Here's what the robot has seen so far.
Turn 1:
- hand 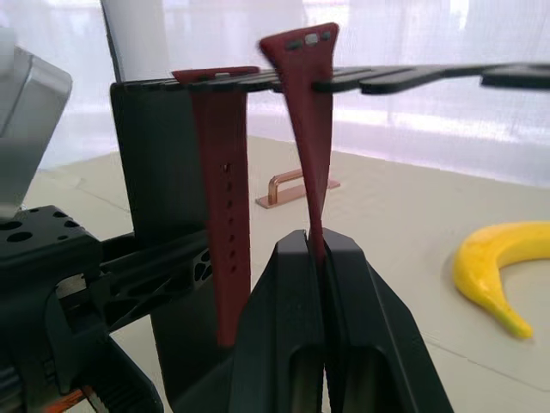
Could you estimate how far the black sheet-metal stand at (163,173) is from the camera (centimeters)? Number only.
11.8

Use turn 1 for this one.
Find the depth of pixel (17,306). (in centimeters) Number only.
8.5

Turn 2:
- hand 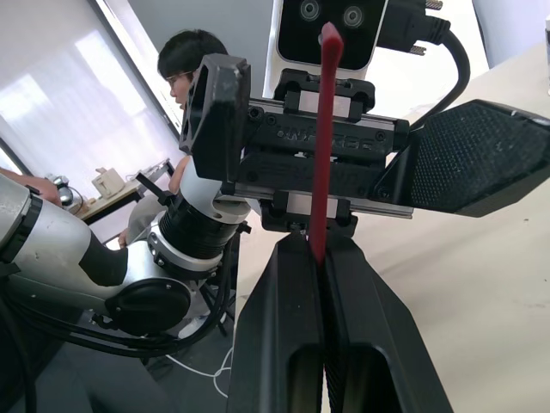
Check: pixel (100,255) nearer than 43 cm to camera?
Yes

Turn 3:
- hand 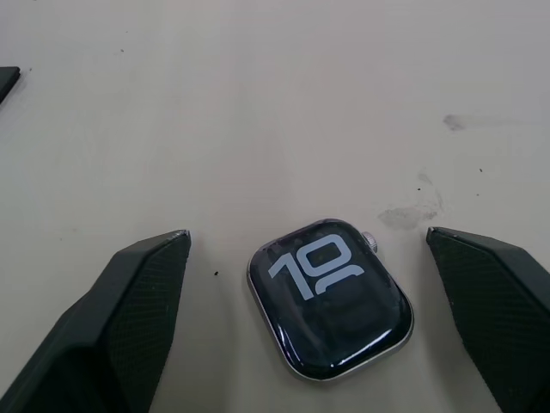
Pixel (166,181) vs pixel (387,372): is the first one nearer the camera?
No

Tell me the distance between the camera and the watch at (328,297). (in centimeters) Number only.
8.7

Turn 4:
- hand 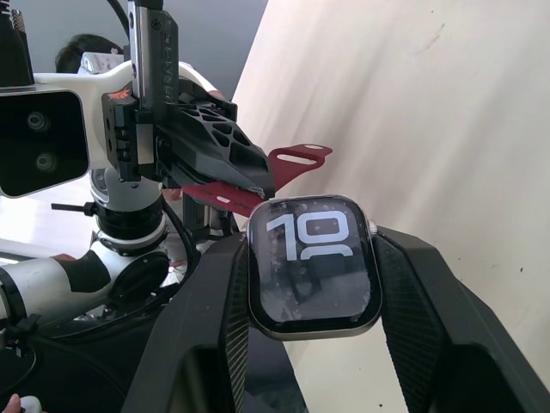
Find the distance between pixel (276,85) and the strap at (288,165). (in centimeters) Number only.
34.8

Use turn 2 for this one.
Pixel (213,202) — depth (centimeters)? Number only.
24.9

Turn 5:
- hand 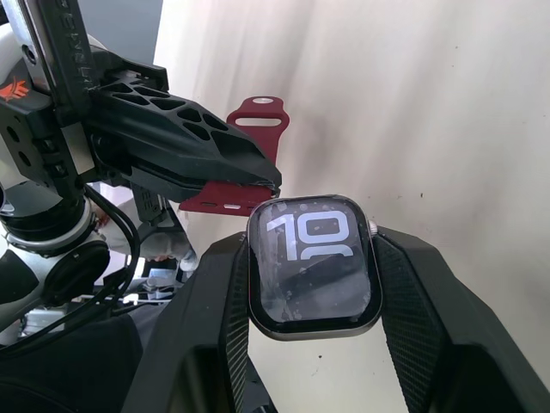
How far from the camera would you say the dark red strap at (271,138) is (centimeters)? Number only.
15.1

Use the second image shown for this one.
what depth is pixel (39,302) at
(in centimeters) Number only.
24.9

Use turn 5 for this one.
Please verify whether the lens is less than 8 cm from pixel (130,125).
No

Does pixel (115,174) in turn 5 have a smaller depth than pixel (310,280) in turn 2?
No

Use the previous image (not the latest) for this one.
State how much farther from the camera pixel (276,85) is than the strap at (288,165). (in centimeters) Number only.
31.7

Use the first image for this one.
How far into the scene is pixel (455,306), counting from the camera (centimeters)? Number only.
25.8

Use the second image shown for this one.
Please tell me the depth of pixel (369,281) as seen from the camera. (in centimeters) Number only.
6.8

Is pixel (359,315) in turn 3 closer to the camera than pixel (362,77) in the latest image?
Yes

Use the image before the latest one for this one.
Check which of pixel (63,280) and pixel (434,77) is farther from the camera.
pixel (63,280)

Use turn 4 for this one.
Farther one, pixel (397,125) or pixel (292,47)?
pixel (292,47)

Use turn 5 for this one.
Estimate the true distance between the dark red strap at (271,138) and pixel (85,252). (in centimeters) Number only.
23.4

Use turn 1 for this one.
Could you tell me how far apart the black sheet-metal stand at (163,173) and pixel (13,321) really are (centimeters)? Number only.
5.9

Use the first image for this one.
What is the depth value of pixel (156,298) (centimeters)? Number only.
12.4

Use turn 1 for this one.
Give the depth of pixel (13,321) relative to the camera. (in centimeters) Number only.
8.5

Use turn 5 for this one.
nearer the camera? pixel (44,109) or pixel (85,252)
pixel (44,109)

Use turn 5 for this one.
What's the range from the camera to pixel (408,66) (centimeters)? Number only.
13.9

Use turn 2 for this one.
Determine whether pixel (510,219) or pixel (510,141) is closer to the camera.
pixel (510,141)

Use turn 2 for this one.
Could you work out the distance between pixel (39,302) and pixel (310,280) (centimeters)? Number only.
26.2

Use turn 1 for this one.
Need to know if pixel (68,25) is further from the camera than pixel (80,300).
Yes

